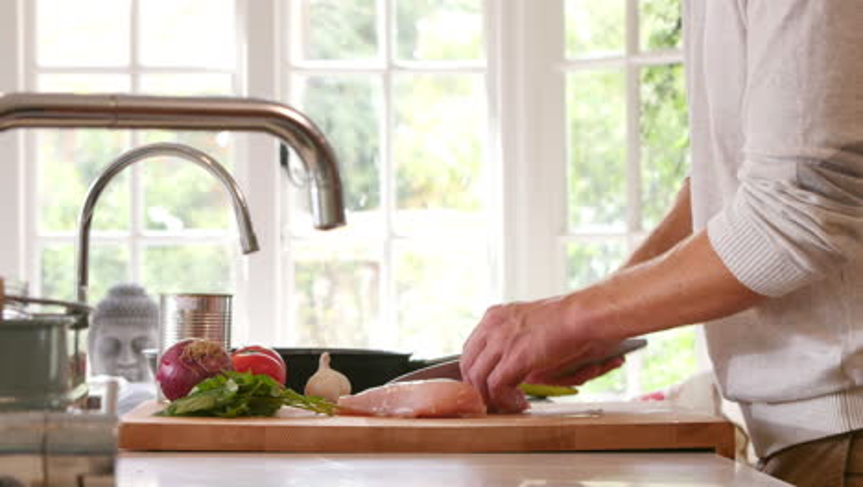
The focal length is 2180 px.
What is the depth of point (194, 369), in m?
2.08
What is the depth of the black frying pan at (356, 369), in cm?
230.6
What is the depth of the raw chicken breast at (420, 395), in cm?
201.7
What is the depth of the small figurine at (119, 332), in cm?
311.0
